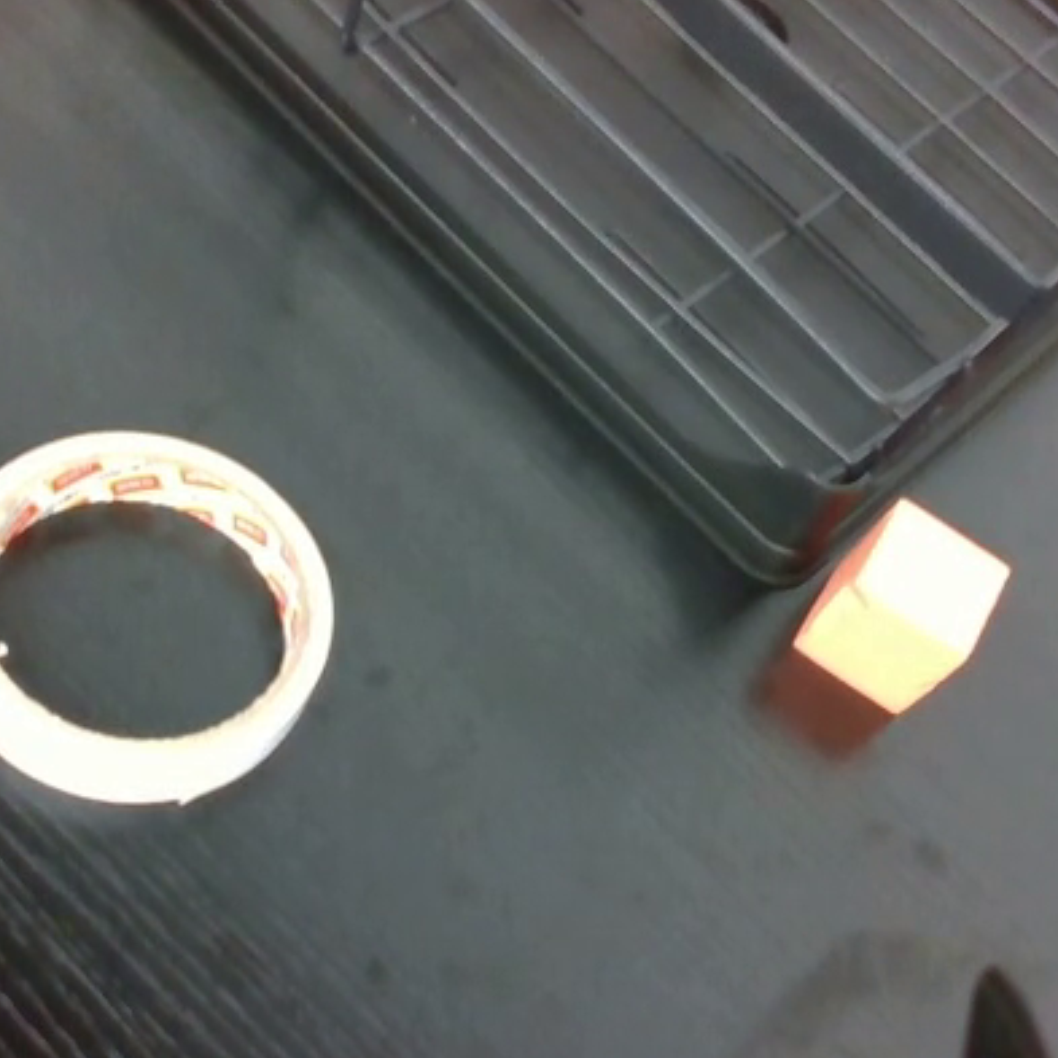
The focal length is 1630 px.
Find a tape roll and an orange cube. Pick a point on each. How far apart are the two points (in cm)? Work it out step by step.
Tape roll: pixel (127, 467), depth ≈ 41.8 cm
Orange cube: pixel (900, 615), depth ≈ 43.7 cm
Difference across the image ≈ 20.6 cm
Depth difference = 43.7 - 41.8 = 1.9 cm
Straight-line distance = √(difference across the image² + depth difference²) = √(20.6² + 1.9²) = 20.7 cm
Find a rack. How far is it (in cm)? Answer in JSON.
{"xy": [779, 211], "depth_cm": 53.6}
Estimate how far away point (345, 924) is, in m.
0.39
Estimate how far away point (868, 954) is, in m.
0.43
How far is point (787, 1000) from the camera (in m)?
0.42
